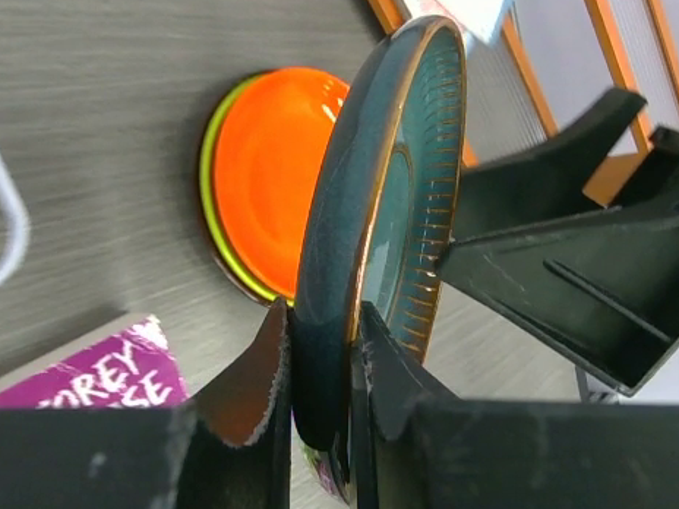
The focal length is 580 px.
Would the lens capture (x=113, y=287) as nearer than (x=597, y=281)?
No

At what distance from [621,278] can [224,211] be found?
8.17 inches

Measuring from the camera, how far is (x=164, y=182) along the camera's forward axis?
328 mm

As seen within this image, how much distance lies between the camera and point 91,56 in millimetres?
301

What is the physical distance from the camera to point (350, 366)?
0.315 feet

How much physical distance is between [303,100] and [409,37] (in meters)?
0.255

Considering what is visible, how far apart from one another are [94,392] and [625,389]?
0.738 ft

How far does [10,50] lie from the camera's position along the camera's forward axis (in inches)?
10.79

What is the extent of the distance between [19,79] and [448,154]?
0.212 metres

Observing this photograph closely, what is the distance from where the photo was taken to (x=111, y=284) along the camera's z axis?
0.304 m

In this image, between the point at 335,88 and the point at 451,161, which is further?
the point at 335,88

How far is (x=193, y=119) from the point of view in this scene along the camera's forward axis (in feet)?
1.129

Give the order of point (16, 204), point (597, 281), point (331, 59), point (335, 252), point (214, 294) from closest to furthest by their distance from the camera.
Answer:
point (335, 252)
point (597, 281)
point (16, 204)
point (214, 294)
point (331, 59)

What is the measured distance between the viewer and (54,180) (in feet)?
0.938

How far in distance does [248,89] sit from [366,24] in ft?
0.555

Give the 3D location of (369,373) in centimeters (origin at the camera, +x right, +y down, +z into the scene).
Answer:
(0.5, 1.9, 9.3)

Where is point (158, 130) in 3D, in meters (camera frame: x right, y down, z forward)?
(-0.104, -0.071, 0.327)

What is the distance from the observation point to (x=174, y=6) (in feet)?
1.109

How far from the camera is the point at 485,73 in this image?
57.7 centimetres

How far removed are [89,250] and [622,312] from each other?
0.248 metres

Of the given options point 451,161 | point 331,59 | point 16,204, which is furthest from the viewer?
point 331,59

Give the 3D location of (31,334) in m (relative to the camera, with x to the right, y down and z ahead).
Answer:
(-0.148, 0.038, 0.274)

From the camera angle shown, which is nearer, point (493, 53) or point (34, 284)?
point (34, 284)
